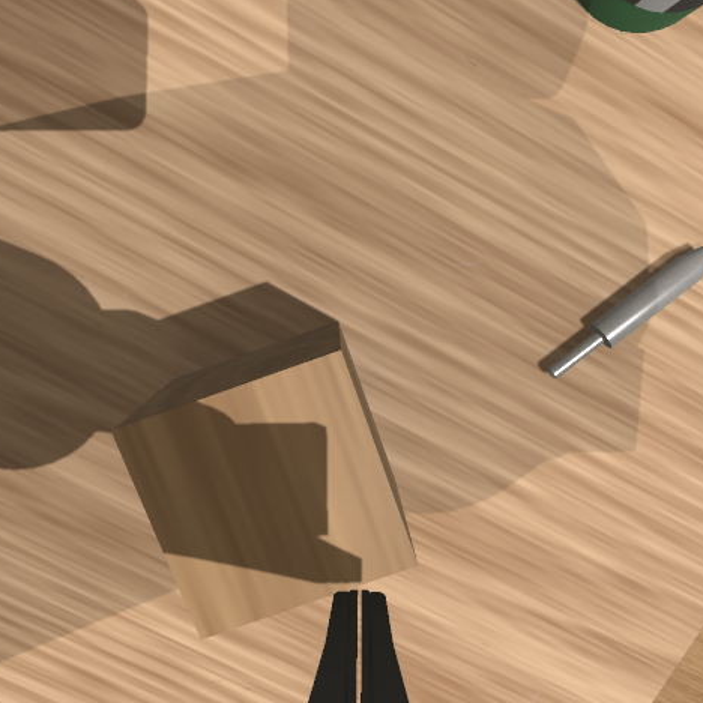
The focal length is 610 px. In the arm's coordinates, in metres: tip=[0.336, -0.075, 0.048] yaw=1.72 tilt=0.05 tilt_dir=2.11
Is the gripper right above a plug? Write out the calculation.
Plug: pixel (640, 305)
Spot straight below the gripper: (357, 578)
Gap right in the picture ≈ 0.081 m
Gap up in the picture ≈ 0.057 m
Picture right, in the arm's axes = (cos(yaw), sin(yaw)) = (cos(1.72), sin(1.72)) = (-0.149, 0.989)
Picture up, in the arm's axes = (-sin(yaw), cos(yaw)) = (-0.989, -0.149)
Move = gap right × picture right + gap up × picture up = 0.081 × (-0.149, 0.989) + 0.057 × (-0.989, -0.149) = (-0.068, 0.072) m
Target = tip + move = (0.336, -0.075) + (-0.068, 0.072) = (0.268, -0.003) m
Length of the move = √((-0.068)² + 0.072²) = 0.099 m
Lined up (within 0.02 m)? 0.099 ≥ 0.02, so no
